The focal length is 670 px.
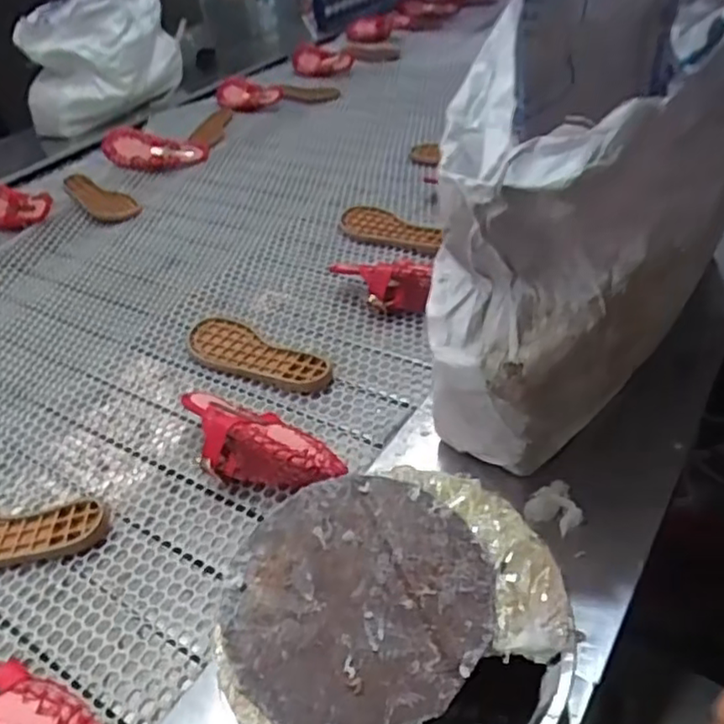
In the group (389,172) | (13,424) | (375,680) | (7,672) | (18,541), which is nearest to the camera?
(375,680)

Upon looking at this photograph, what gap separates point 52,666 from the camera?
53.2 centimetres

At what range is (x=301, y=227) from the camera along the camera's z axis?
3.507 ft

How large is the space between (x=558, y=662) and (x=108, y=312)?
757 mm

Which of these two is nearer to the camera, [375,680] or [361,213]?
[375,680]

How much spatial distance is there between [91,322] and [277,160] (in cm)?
56.2

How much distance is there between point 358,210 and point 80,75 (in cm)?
75.3

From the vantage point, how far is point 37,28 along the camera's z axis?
1.401 metres

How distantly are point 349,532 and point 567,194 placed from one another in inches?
10.83

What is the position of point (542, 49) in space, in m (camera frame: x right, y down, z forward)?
(0.173, -0.299, 0.638)

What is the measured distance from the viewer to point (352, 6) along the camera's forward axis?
1.742 metres

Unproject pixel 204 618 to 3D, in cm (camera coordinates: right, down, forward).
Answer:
(-12.9, 21.1, 54.7)

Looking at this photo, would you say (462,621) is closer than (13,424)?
Yes

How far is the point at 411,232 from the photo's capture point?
996mm

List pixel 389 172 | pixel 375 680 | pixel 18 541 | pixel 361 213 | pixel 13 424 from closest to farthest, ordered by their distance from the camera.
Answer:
pixel 375 680, pixel 18 541, pixel 13 424, pixel 361 213, pixel 389 172

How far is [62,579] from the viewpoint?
23.36 inches

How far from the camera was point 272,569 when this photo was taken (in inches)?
18.25

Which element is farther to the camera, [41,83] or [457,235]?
[41,83]

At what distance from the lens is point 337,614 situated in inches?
17.01

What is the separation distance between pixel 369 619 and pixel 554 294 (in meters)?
0.279

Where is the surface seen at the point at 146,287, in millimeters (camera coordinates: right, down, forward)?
(-319, -110, 986)

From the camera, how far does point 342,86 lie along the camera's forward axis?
4.911 feet

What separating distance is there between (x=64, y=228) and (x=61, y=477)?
591 millimetres
